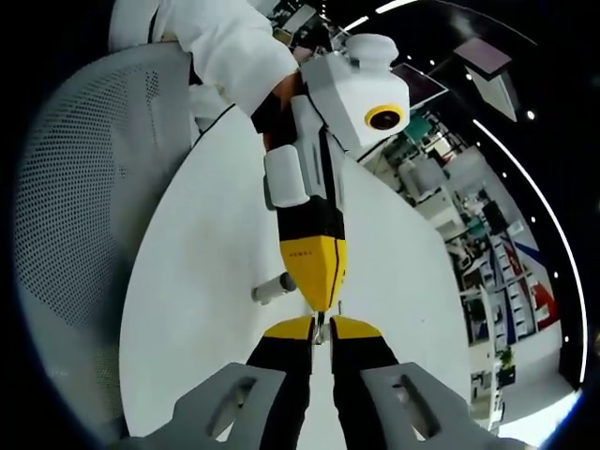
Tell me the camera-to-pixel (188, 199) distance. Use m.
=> Roughly 0.213m
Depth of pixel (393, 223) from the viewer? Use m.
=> Roughly 0.563m
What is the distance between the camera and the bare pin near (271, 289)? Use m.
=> Roughly 0.187m
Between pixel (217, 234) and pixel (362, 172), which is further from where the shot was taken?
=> Pixel (362, 172)
